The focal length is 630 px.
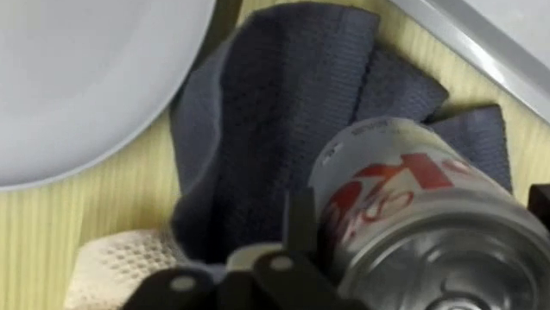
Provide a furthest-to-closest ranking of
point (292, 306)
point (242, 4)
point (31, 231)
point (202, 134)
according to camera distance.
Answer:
point (31, 231) → point (242, 4) → point (202, 134) → point (292, 306)

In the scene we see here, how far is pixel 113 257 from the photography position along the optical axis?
1.033 feet

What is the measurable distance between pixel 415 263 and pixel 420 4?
0.571 feet

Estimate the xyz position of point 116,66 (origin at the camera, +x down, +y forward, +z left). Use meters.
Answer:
(-0.043, 0.314, 0.077)

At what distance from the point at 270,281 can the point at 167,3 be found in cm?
21.6

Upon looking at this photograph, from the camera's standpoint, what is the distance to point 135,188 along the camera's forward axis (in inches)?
13.44

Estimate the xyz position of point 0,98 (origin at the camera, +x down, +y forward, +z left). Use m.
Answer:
(-0.029, 0.327, 0.139)

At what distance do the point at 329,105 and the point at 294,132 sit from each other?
23 millimetres

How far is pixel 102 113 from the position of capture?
32.0cm

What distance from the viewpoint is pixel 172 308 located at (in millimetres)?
109

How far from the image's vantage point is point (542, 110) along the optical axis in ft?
0.949

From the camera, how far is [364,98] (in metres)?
0.286

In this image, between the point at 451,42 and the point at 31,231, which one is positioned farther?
the point at 31,231

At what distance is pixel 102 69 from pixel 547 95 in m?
0.215

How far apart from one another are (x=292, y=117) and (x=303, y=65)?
2.6 centimetres

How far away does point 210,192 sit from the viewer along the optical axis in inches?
10.71

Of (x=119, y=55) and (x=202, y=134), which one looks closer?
(x=202, y=134)

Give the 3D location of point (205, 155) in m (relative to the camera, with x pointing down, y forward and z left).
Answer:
(0.000, 0.273, 0.030)

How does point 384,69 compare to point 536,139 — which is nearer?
point 384,69

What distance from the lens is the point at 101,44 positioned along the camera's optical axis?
0.313 meters

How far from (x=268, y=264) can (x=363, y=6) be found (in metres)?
0.207

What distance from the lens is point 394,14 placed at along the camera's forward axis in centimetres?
29.9

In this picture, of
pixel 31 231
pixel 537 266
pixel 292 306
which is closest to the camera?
pixel 292 306
